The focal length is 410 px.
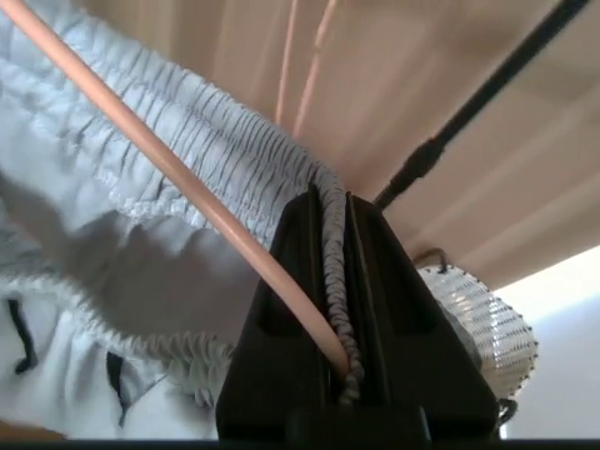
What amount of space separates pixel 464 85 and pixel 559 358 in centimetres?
76.4

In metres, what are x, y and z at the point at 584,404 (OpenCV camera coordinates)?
(0.700, 0.442, 0.987)

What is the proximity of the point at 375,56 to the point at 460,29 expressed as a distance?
0.502ft

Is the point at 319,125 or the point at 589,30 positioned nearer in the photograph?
the point at 589,30

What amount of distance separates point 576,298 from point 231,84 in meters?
1.012

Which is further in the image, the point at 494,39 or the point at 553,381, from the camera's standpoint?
the point at 553,381

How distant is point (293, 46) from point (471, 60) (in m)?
0.336

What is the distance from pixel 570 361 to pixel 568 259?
0.874 feet

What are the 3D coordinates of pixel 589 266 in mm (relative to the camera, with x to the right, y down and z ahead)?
(743, 108, 1034)

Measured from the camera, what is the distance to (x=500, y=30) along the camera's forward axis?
0.698m

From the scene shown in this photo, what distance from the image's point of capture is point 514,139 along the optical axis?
0.936 m

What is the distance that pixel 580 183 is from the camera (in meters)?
1.017

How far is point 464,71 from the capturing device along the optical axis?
2.565ft

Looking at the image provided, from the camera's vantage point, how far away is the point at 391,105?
2.865 feet

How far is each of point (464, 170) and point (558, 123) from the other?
0.234m

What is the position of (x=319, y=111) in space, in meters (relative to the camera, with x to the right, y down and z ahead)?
(0.044, -0.254, 0.914)

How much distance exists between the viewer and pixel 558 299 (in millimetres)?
1090

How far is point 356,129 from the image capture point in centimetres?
94.7

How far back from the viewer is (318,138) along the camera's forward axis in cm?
99.0

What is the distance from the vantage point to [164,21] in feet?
2.447
